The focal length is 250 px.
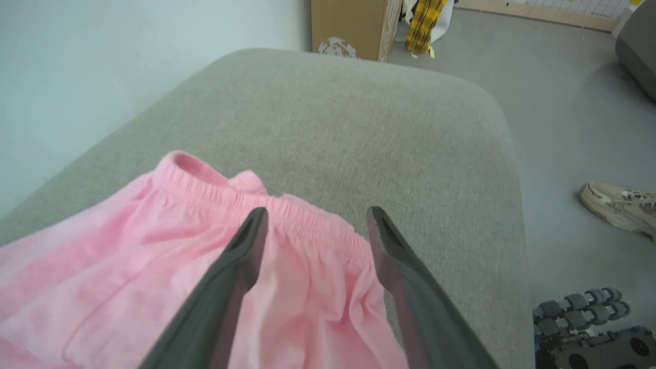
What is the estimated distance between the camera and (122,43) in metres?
0.397

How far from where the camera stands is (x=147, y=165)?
0.809 ft

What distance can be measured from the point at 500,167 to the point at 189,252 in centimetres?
30.9

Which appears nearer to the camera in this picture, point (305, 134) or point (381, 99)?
point (305, 134)

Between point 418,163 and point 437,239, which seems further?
point 418,163

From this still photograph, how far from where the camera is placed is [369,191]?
8.94 inches

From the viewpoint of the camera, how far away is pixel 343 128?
11.02 inches

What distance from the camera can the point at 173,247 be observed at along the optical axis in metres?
0.191

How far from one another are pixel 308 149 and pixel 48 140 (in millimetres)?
390

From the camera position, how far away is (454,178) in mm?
250

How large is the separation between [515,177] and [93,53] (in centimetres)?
59.1

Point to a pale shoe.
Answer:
(615, 205)

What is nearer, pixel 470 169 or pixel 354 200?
pixel 354 200

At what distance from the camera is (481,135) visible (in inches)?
11.54

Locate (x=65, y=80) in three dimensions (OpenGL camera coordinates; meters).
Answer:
(-0.369, 0.140, -0.338)

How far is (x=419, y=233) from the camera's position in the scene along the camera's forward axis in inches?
8.19

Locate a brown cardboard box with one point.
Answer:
(349, 25)

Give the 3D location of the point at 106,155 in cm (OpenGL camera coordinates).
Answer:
(-24.0, 2.7, -26.9)

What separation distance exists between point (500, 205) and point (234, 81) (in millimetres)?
361
